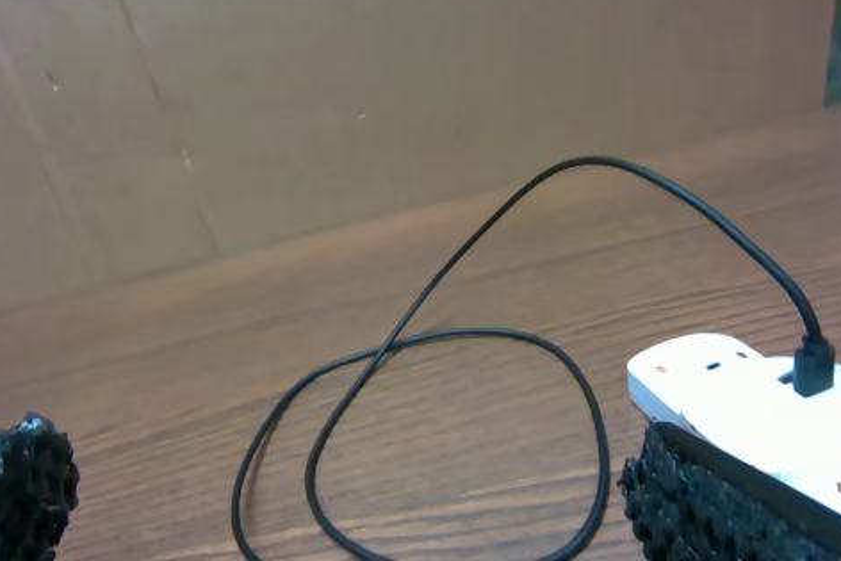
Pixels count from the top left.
Am I to the right of the black plug located at column 815, row 358, meaning I should slide left?
A: Yes
B: No
B

What's the remaining forward stroke to the black plug located at column 815, row 358?
A: 21 cm
B: 11 cm
B

